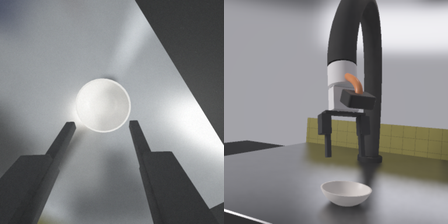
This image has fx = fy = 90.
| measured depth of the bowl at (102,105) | 182 millimeters |
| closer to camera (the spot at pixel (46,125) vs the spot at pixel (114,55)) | the spot at pixel (114,55) |
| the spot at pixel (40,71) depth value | 164 millimeters |
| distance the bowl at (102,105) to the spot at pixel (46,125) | 132 millimeters |
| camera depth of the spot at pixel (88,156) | 223 millimeters |
